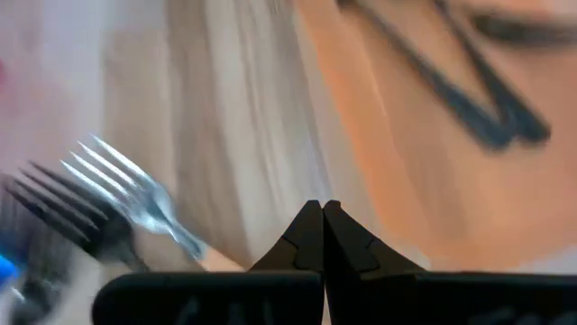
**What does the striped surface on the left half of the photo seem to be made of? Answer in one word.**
Wood

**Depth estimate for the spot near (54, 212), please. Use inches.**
approx. 6.4 inches

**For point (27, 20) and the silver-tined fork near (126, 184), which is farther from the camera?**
point (27, 20)

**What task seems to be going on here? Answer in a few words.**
Sorting or picking up cutlery

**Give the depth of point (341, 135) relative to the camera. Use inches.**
approx. 7.1 inches

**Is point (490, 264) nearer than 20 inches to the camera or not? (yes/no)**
yes

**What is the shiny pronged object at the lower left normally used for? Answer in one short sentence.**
It is used for picking up and eating food.

